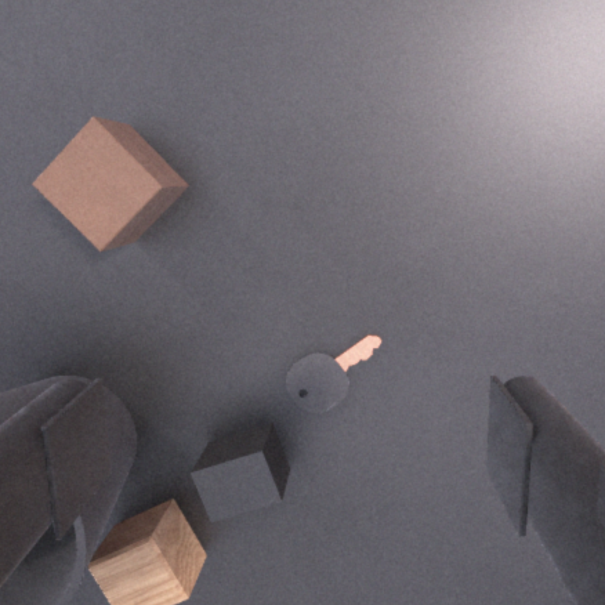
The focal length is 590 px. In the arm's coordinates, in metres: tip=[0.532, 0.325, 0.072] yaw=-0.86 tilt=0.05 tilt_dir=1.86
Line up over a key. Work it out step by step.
Key: at (326, 376)
Spot straight below the gripper: (328, 312)
Error right in the picture ≈ 0.000 m
Error up in the picture ≈ -0.028 m
Picture right, in the arm's axes = (cos(yaw), sin(yaw)) = (cos(-0.86), sin(-0.86)) = (0.652, -0.758)
Picture up, in the arm's axes = (-sin(yaw), cos(yaw)) = (0.758, 0.652)
Move = error right × picture right + error up × picture up = 0.000 × (0.652, -0.758) + (-0.028) × (0.758, 0.652) = (-0.021, -0.018) m
Target = tip + move = (0.532, 0.325) + (-0.021, -0.018) = (0.511, 0.307) m
Distance to move = √((-0.021)² + (-0.018)²) = 0.028 m
Already lined up (within 0.02 m)? 0.028 ≥ 0.02, so no
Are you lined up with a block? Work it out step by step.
Block: at (242, 473)
Spot straight below the gripper: (328, 312)
Error right in the picture ≈ -0.033 m
Error up in the picture ≈ -0.060 m
Picture right, in the arm's axes = (cos(yaw), sin(yaw)) = (cos(-0.86), sin(-0.86)) = (0.652, -0.758)
Picture up, in the arm's axes = (-sin(yaw), cos(yaw)) = (0.758, 0.652)
Move = error right × picture right + error up × picture up = -0.033 × (0.652, -0.758) + (-0.060) × (0.758, 0.652) = (-0.067, -0.014) m
Target = tip + move = (0.532, 0.325) + (-0.067, -0.014) = (0.465, 0.311) m
Distance to move = √((-0.067)² + (-0.014)²) = 0.068 m
Lined up (within 0.02 m)? 0.068 ≥ 0.02, so no
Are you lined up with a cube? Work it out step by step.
Cube: at (148, 562)
Spot straight below the gripper: (328, 312)
Error right in the picture ≈ -0.073 m
Error up in the picture ≈ -0.098 m
Picture right, in the arm's axes = (cos(yaw), sin(yaw)) = (cos(-0.86), sin(-0.86)) = (0.652, -0.758)
Picture up, in the arm's axes = (-sin(yaw), cos(yaw)) = (0.758, 0.652)
Move = error right × picture right + error up × picture up = -0.073 × (0.652, -0.758) + (-0.098) × (0.758, 0.652) = (-0.122, -0.009) m
Target = tip + move = (0.532, 0.325) + (-0.122, -0.009) = (0.410, 0.316) m
Distance to move = √((-0.122)² + (-0.009)²) = 0.122 m
Lined up (within 0.02 m)? 0.122 ≥ 0.02, so no
